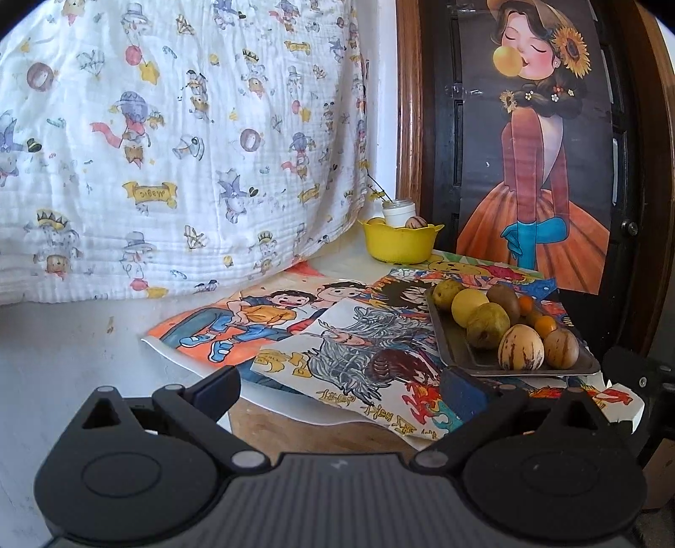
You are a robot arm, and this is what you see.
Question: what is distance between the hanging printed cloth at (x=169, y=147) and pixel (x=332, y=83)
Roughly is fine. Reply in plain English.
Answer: 38 centimetres or so.

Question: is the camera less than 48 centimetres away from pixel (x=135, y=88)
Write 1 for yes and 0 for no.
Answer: 1

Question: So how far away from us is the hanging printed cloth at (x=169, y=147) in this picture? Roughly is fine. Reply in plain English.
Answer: The hanging printed cloth at (x=169, y=147) sits about 29 centimetres away.

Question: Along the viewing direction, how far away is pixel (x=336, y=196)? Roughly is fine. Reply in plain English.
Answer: 66 centimetres, roughly.

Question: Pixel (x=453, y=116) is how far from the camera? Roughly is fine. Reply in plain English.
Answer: I'd estimate 92 centimetres.

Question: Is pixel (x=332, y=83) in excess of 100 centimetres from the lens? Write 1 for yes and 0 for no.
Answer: 0

